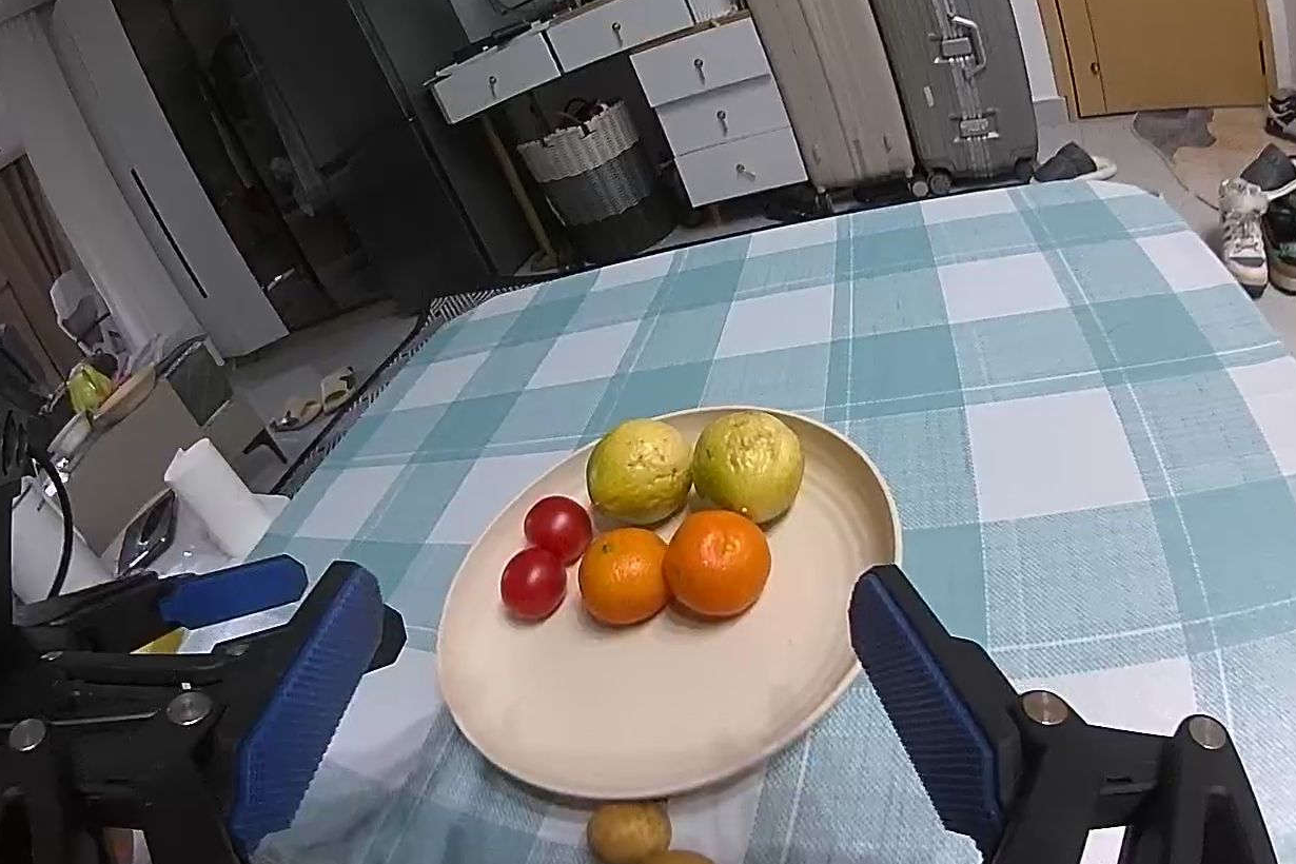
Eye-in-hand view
Prompt: Of the red tomato at (530, 585) and the plate at (670, 704), which sits deeper in the scene? Reply in plain English.
Response: The farther one is the red tomato.

Prompt: For a 2 inches opening, is the orange at (718, 566) narrow enough? Yes or no?
Response: yes

Prompt: distance from the red tomato at (530, 585) to the plate at (670, 704) in inches? A rough figure will do. Reply in plain English.
Response: The distance is about 3 inches.

